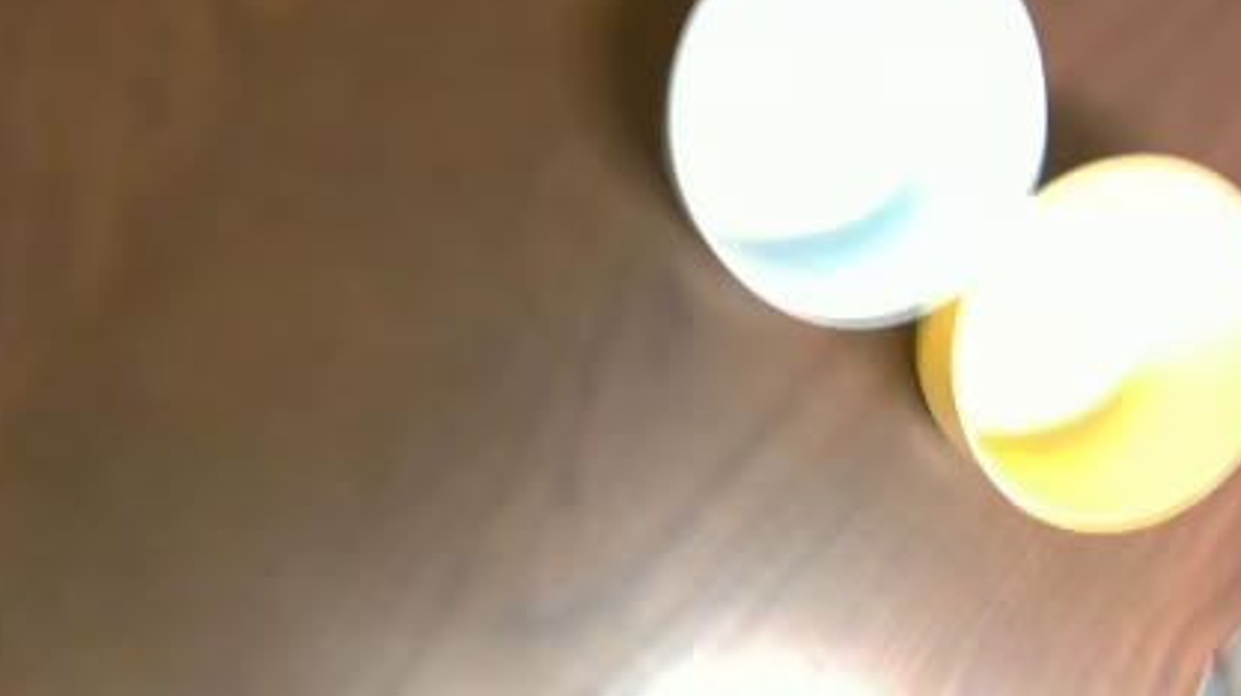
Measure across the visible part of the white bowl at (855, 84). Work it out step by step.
Physical size ≈ 12.5 cm
Opposite edges: (668, 130), (1043, 130)
Size in the image = 1043 - 668 = 375 px
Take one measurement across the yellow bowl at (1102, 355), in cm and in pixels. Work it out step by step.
Physical size ≈ 11.3 cm
Opposite edges: (1022, 242), (1240, 460)
Size in the image = √((1240 - 1022)² + (460 - 242)²) = 308 px
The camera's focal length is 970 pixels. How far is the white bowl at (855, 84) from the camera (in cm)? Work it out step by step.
Depth = focal length · physical size / size in the image = 970 · 12.5 / 375 = 32.3 cm
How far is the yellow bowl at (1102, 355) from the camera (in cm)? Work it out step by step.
Depth = focal length · physical size / size in the image = 970 · 11.3 / 308 = 35.6 cm
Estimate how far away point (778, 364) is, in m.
0.348
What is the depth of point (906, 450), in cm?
36.0
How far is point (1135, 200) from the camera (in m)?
0.334
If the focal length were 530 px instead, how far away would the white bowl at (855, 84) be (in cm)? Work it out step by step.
Depth = focal length · physical size / size in the image = 530 · 12.5 / 375 = 17.7 cm
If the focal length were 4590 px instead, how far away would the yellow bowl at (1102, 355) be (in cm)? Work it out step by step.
Depth = focal length · physical size / size in the image = 4590 · 11.3 / 308 = 168.4 cm
